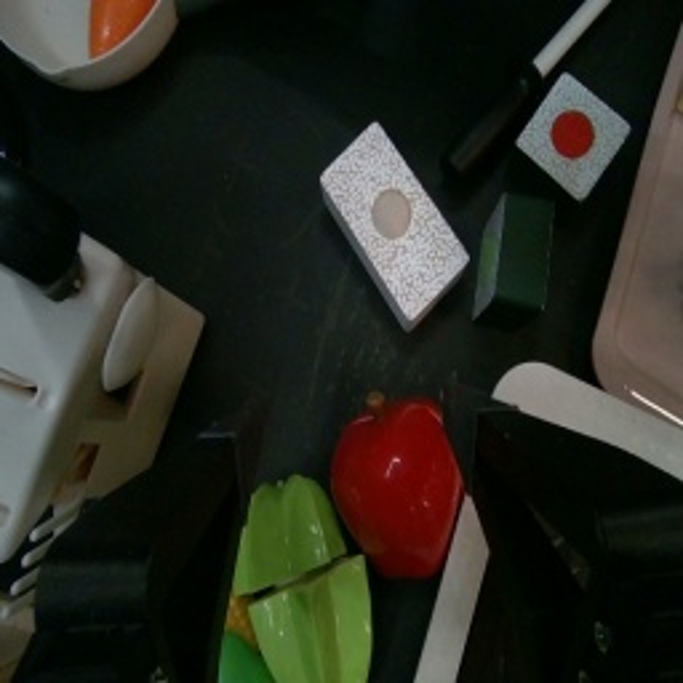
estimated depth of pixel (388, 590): 18.2cm
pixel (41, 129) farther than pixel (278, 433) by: 3.5cm
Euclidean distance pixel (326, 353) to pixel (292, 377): 1.9cm
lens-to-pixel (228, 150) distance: 21.9cm
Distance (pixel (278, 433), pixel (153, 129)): 14.3cm
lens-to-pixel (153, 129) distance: 22.6cm
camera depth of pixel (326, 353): 20.0cm
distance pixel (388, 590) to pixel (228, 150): 18.0cm
